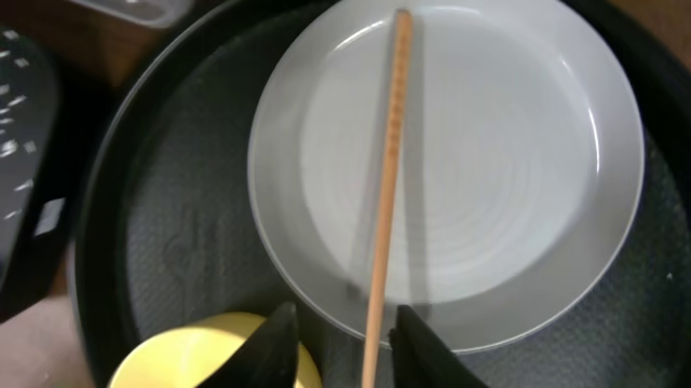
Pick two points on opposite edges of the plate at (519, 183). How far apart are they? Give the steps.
True size ≈ 19.0 cm
Edges: (248, 176), (641, 176)
Size in the image = 641 - 248 = 393 px
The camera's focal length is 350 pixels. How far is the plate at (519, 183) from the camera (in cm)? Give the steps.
Depth = focal length * true size / size in the image = 350 * 19.0 / 393 = 16.9 cm
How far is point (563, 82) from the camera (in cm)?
17.1
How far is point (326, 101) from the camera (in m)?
0.20
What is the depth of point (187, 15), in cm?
19.1
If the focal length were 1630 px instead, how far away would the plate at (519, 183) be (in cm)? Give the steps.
Depth = focal length * true size / size in the image = 1630 * 19.0 / 393 = 78.8 cm
